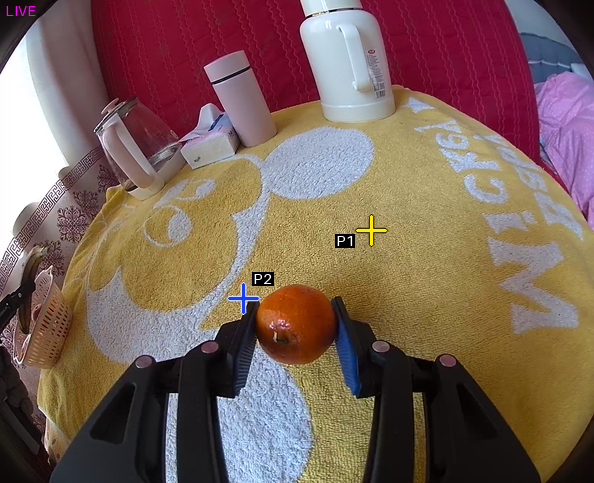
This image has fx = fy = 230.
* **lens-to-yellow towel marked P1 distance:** 16 centimetres
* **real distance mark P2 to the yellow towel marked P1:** 11 centimetres
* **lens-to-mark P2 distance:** 16 centimetres
